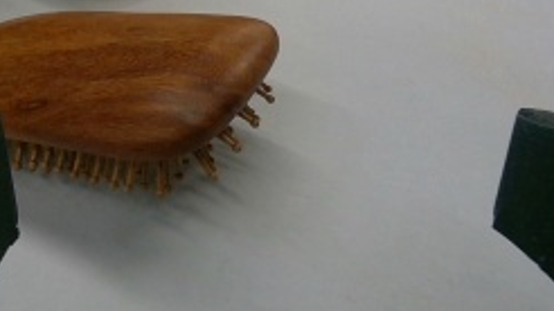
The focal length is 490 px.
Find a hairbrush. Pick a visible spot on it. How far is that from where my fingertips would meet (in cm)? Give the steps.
Where the fingertips would meet: at (258, 165), depth ≈ 11.2 cm
Hairbrush: at (93, 75), depth ≈ 16.1 cm
Forward = object depth - fingertip depth = 16.1 - 11.2 = 4.9 cm
Right of the fingertips ≈ -5.0 cm
Down from the fingertips ≈ -2.7 cm
Distance = √(forward² + right² + down²) = √(4.9² + (-5.0)² + (-2.7)²) = 7.5 cm
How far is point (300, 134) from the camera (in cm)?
20.3
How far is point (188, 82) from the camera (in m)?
0.15
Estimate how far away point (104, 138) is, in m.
0.14
